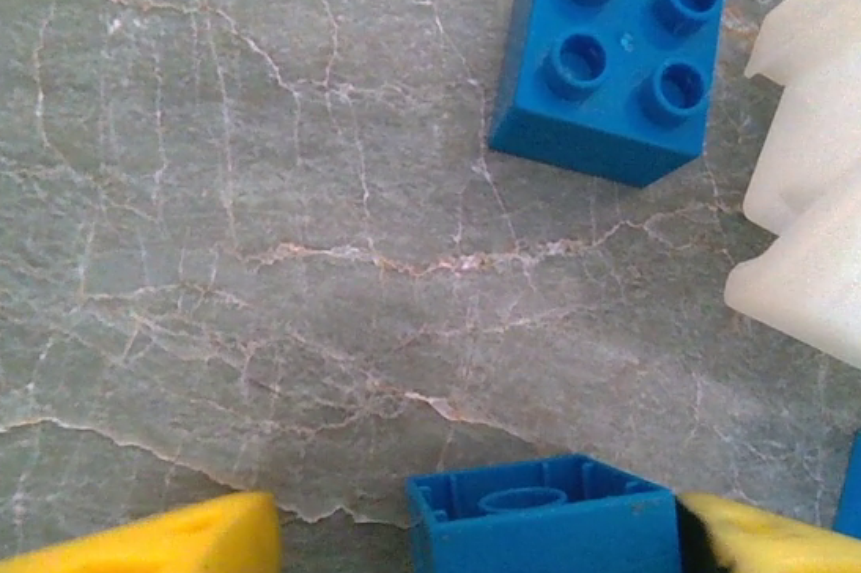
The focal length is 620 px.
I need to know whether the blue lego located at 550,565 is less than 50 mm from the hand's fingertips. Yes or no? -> yes
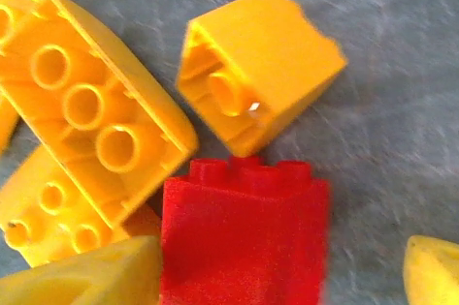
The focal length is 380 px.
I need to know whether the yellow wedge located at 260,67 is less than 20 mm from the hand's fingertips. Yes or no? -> no
